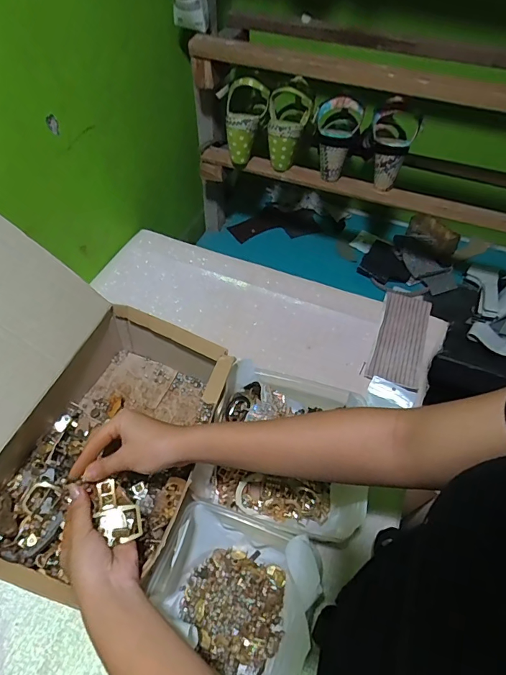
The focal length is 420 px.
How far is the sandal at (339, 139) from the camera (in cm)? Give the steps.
Edges: (353, 98), (321, 178)
Actual size ~ 15.5 cm
Apparent size = sqrt((353 - 321)**2 + (178 - 98)**2) = 86 px
Depth = focal length * actual size / apparent size = 420 * 15.5 / 86 = 75.7 cm
